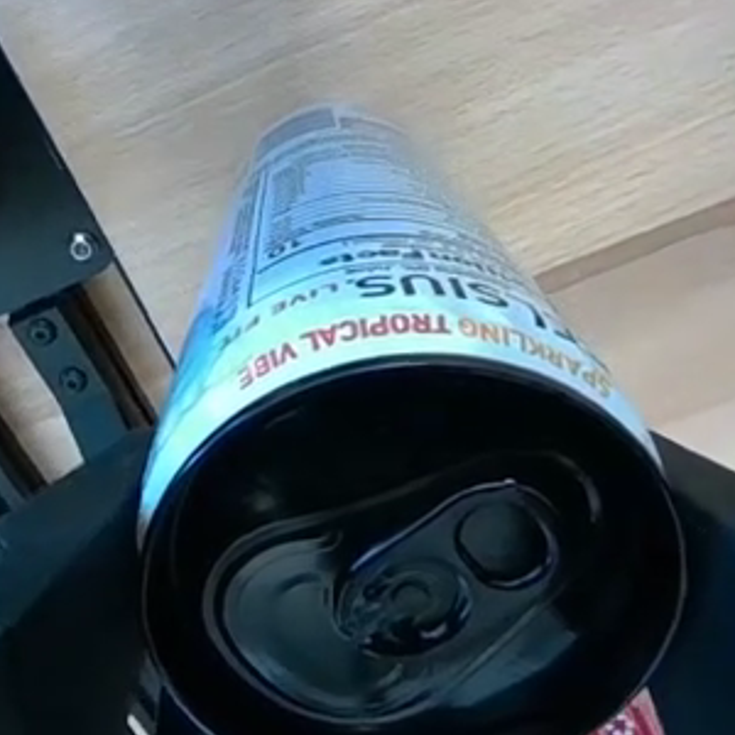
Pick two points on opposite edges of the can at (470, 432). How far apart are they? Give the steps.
True size ~ 4.8 cm
Edges: (157, 436), (647, 431)
Apparent size = sqrt((647 - 157)**2 + (436 - 431)**2) = 490 px
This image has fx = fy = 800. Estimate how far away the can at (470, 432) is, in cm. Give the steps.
Distance from the camera = focal length * true size / apparent size = 800 * 4.8 / 490 = 7.8 cm
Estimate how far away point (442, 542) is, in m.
0.076
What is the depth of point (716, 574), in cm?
7.4
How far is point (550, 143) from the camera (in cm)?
22.3
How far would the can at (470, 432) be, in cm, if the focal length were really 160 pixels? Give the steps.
Distance from the camera = focal length * true size / apparent size = 160 * 4.8 / 490 = 1.6 cm
